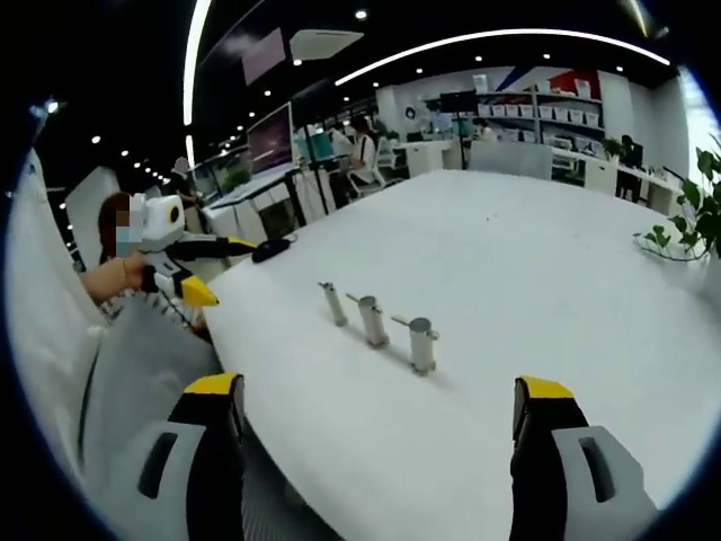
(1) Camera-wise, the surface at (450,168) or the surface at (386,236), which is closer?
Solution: surface at (386,236)
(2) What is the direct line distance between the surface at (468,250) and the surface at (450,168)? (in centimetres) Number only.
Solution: 377.0
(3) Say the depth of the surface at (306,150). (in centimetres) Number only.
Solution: 186.4
